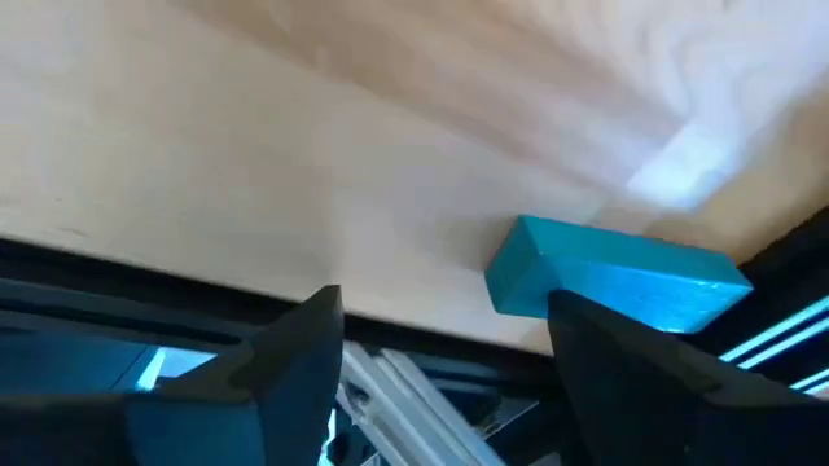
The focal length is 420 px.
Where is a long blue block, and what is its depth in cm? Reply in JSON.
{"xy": [669, 284], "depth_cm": 10.7}
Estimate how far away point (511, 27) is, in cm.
7.0
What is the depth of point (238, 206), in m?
0.091
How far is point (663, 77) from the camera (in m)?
0.079
